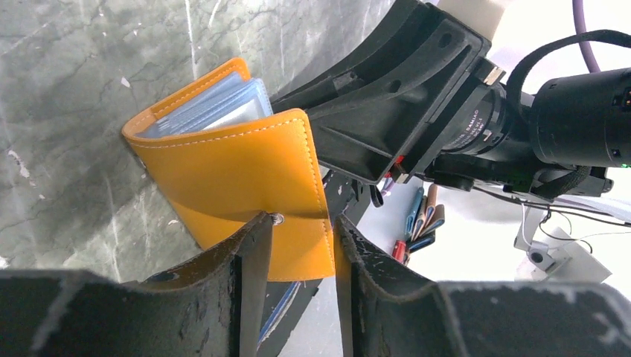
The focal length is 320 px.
Q: depth from camera for the surface at x=155, y=261
(in mm) Roughly is fine. Use a full sentence.
A: Relative to the camera, the surface at x=155, y=261 sits at a depth of 170 millimetres.
Q: Please report the distance between the lens and the surface at x=369, y=128. (in mm) Roughly is fine. Use a full sentence.
A: Along the camera's viewing axis, the surface at x=369, y=128 is 196 millimetres out.
Q: Quick one: the surface at x=117, y=319 or the surface at x=433, y=116, which is farther out from the camera? Use a full sentence.
A: Between the surface at x=117, y=319 and the surface at x=433, y=116, the one that lies farther from the camera is the surface at x=433, y=116.
Q: Estimate the camera's range to the surface at x=398, y=106. (in mm) Roughly is fine. Use a full sentence.
A: The picture puts the surface at x=398, y=106 at a depth of 188 millimetres.
Q: Please report the distance between the lens and the surface at x=51, y=237. (in mm) Roughly is fine. Use a full sentence.
A: Seen from the camera, the surface at x=51, y=237 lies at a depth of 124 millimetres.
